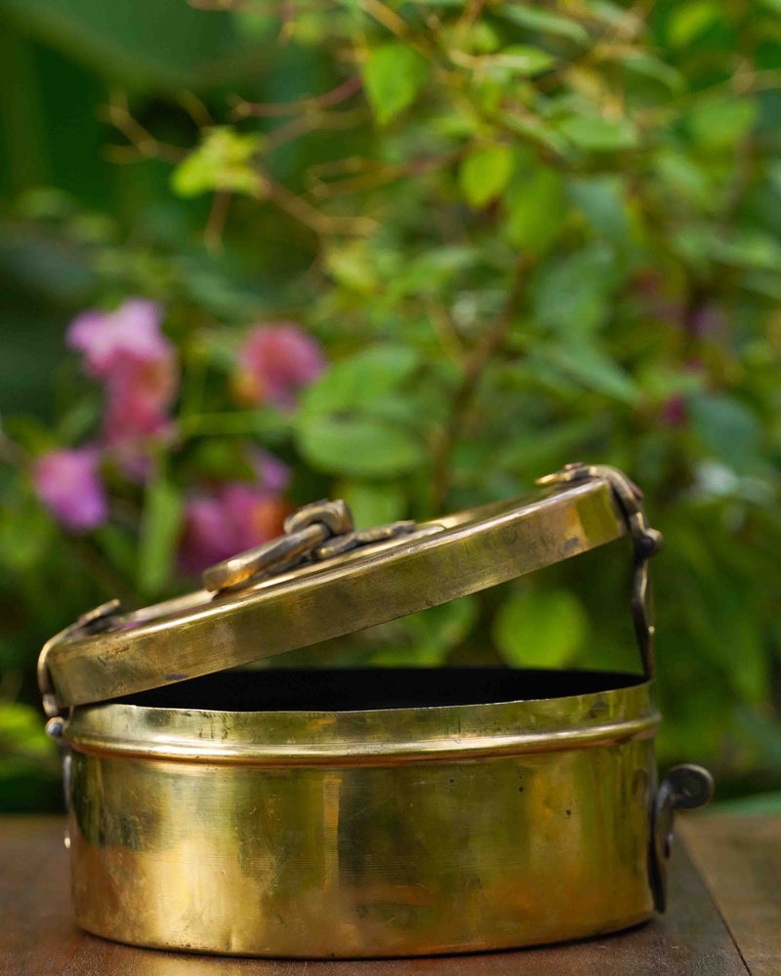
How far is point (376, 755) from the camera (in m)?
0.948
